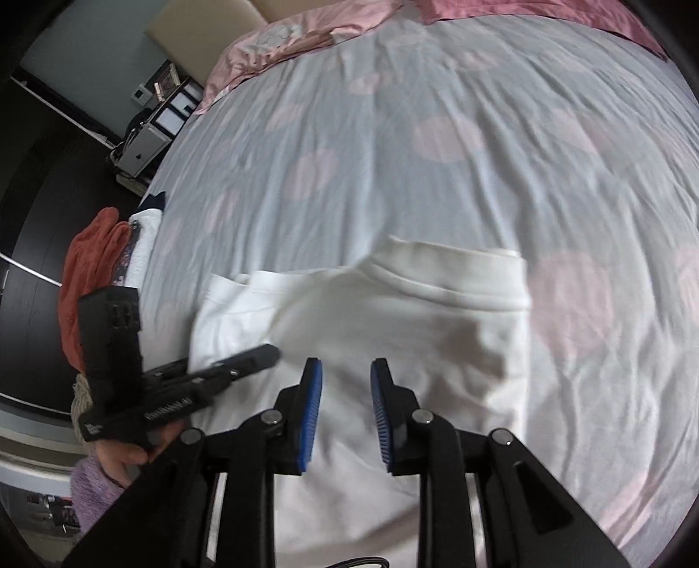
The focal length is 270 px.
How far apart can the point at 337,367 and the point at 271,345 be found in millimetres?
58

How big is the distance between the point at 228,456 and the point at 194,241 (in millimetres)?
360

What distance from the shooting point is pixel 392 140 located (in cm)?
23.7

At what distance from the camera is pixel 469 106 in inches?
8.23

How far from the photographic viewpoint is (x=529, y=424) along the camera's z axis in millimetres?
117

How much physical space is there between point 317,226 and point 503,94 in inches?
10.21

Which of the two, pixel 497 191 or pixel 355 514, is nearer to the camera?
pixel 355 514

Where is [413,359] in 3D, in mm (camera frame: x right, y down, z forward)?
(37, 36, 142)

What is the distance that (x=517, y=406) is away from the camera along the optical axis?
4.60 inches

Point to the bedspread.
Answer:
[437,109]

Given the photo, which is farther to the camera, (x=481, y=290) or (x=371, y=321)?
(x=371, y=321)

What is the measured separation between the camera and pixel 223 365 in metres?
0.175

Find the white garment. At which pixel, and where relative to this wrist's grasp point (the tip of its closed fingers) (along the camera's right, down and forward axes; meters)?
(393, 332), offset (0.025, -0.015, 0.018)

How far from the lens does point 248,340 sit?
0.678 ft

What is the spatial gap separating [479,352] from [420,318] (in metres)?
0.036

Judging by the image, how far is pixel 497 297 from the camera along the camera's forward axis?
4.57 inches

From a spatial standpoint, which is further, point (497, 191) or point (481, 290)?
point (497, 191)

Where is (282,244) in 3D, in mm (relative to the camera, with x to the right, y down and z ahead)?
(-63, -49, 254)

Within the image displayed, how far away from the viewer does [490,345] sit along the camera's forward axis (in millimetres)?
117
